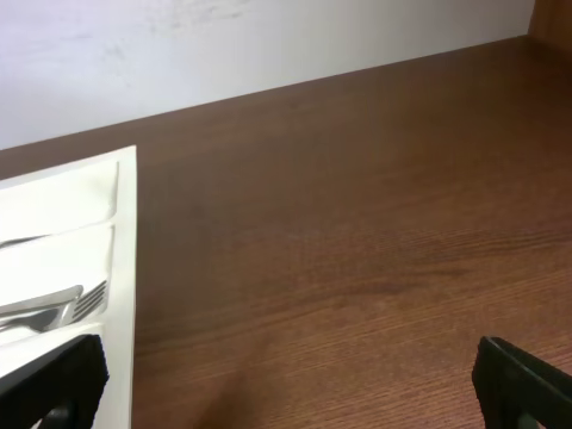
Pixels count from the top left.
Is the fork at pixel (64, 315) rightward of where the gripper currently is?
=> no
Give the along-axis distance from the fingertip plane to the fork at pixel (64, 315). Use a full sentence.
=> Looking down the gripper's axis, the fingertips are behind the fork at pixel (64, 315) by 6.6 in.
